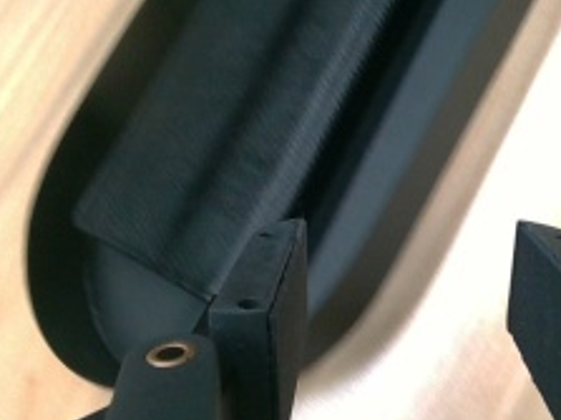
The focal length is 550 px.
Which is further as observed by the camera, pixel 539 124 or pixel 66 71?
pixel 66 71

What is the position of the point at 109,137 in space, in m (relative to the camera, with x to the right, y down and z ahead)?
(-0.075, -0.032, 0.258)

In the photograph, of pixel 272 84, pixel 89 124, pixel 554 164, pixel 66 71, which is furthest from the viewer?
pixel 66 71

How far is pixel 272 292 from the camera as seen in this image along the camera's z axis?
80 millimetres

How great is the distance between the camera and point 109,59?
9.80 inches

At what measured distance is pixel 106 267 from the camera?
0.247 metres

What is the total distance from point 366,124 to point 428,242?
0.054 metres

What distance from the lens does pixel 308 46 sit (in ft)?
0.738

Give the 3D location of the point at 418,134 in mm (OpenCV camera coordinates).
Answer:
(42, -23, 161)

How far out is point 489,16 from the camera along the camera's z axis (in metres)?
0.166

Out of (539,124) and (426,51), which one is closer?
(539,124)

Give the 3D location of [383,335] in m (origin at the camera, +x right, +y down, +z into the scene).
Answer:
(0.034, 0.041, 0.172)

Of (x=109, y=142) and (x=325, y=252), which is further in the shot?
(x=109, y=142)

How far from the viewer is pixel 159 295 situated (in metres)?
0.227

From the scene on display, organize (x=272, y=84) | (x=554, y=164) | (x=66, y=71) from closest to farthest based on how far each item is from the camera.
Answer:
(x=554, y=164) < (x=272, y=84) < (x=66, y=71)

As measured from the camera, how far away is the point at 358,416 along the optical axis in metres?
0.167

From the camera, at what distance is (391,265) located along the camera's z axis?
0.173 m

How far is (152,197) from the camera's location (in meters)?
0.236

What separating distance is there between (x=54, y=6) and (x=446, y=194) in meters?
0.294

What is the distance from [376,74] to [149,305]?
0.128 metres

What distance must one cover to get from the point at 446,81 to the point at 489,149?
1.24 inches

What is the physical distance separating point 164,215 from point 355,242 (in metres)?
0.099

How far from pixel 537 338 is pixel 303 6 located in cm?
18.4
